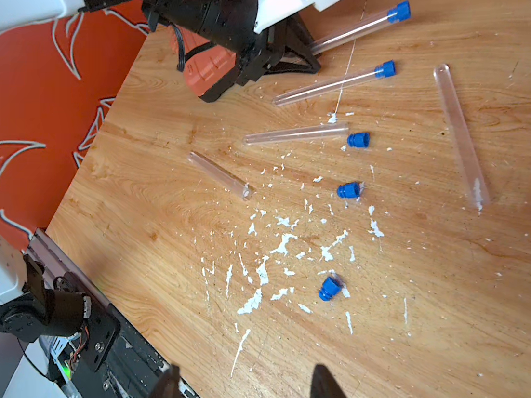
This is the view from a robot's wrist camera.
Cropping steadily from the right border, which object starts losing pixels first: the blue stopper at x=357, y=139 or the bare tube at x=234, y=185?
The blue stopper
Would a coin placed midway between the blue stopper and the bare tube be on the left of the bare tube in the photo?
No
